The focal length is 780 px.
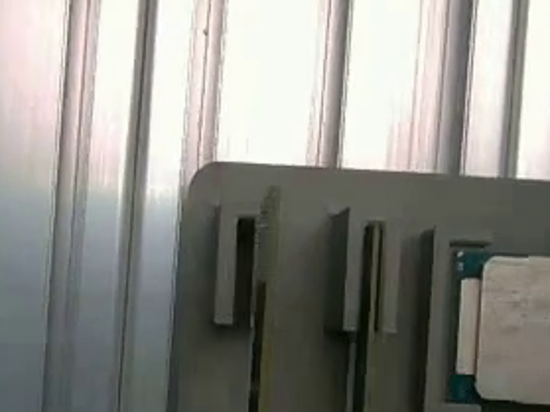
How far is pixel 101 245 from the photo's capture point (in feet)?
0.791

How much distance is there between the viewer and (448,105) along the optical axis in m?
0.261

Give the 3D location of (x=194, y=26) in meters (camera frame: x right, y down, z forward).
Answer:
(-0.026, -0.056, 0.255)

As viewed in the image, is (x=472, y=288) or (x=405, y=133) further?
(x=405, y=133)

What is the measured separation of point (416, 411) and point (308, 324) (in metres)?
0.043

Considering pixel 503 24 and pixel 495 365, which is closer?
pixel 495 365

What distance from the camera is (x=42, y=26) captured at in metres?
0.248

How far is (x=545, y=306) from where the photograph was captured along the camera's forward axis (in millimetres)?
235

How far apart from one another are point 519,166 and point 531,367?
66 mm

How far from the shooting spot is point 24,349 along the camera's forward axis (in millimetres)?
233

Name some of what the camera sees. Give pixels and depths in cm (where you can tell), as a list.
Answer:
- square silver chip [543,332]: 23.4 cm
- ram [259,351]

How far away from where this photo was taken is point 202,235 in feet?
0.789

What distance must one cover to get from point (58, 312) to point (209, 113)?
0.079 metres

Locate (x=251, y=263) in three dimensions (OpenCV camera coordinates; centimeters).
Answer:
(-0.7, 1.7, 22.9)

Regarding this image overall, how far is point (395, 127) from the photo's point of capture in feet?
0.843

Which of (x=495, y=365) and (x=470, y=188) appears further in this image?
(x=470, y=188)

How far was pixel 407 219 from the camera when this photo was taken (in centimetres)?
24.7
